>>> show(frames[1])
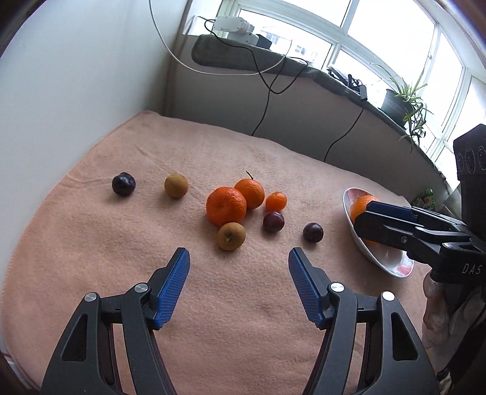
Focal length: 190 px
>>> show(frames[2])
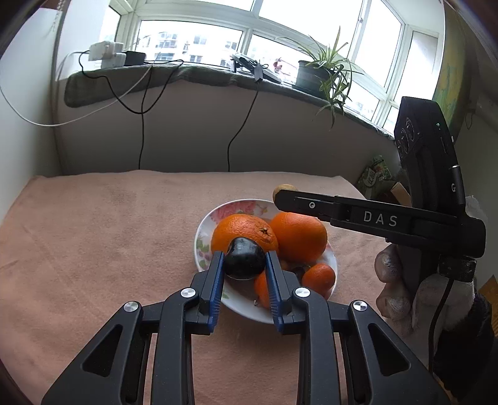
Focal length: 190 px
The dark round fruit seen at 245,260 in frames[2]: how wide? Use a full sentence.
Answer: For the dark round fruit seen at 245,260 in frames[2], the width is 1.0 inches.
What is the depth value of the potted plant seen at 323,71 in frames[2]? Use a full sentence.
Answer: The potted plant seen at 323,71 in frames[2] appears at a camera distance of 16.5 inches.
